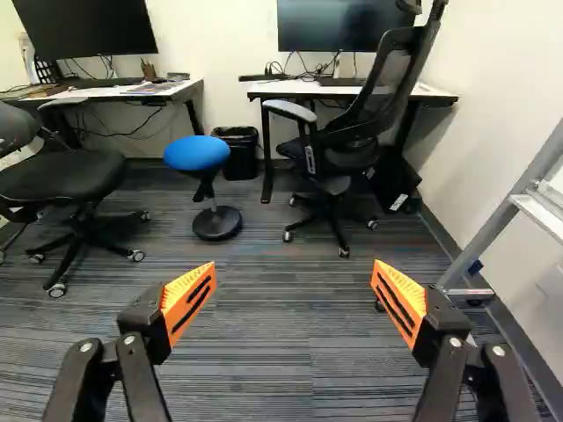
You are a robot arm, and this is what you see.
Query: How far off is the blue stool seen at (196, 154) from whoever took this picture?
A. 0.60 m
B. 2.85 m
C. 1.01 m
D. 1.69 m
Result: C.
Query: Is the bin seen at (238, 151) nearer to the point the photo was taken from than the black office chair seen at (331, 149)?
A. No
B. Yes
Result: A.
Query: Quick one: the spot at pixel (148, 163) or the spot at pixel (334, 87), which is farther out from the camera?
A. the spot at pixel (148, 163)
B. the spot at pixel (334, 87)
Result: A.
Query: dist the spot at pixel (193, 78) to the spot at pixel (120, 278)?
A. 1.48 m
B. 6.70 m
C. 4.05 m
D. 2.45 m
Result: A.
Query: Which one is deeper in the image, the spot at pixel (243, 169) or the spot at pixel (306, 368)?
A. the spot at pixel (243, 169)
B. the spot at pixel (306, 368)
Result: A.
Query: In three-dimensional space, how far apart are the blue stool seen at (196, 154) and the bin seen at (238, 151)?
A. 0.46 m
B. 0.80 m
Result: B.
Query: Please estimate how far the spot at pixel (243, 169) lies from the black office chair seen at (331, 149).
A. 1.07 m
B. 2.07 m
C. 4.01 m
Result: A.
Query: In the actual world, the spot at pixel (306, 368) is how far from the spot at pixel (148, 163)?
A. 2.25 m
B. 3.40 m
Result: A.
